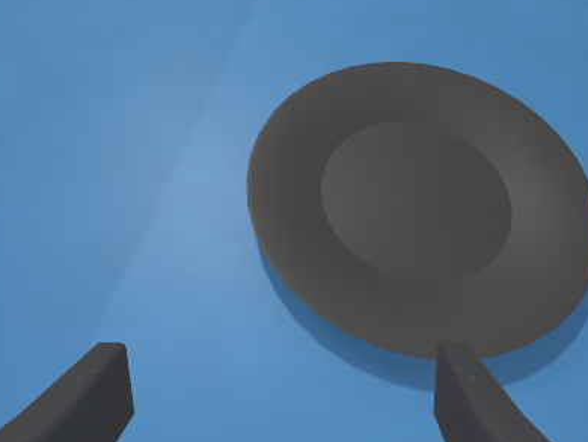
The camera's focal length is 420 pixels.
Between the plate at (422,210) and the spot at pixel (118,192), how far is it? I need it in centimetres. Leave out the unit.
19.8
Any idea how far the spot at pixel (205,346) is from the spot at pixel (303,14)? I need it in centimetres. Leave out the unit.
29.7
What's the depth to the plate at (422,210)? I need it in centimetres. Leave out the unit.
27.2
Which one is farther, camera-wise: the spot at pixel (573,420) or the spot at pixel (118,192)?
spot at pixel (118,192)
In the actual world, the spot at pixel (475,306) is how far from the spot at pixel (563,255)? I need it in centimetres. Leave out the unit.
6.6
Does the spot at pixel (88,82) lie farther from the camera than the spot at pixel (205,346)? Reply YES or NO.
YES.
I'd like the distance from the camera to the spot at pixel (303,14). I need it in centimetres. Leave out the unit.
37.8
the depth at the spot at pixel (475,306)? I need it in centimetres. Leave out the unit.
23.2
